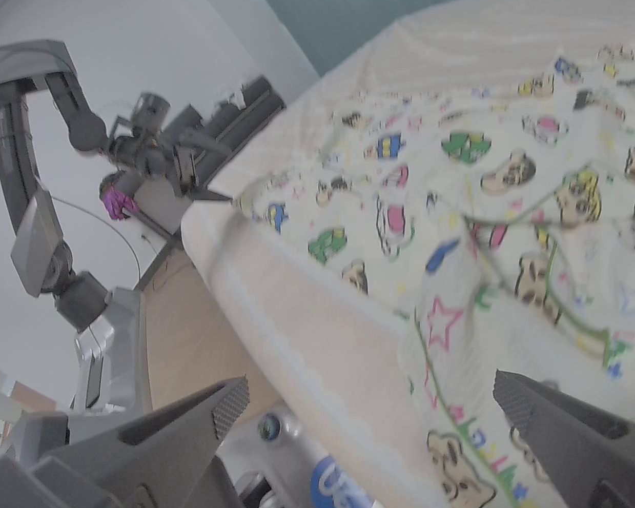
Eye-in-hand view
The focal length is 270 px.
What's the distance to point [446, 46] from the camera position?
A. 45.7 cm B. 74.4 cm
A. 45.7 cm
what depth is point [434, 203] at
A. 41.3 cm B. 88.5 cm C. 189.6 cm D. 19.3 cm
D. 19.3 cm
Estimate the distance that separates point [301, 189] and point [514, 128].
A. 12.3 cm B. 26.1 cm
B. 26.1 cm
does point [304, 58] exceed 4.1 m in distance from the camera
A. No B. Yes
A. No
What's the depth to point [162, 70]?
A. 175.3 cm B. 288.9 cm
A. 175.3 cm
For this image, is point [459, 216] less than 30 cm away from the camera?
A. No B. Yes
B. Yes
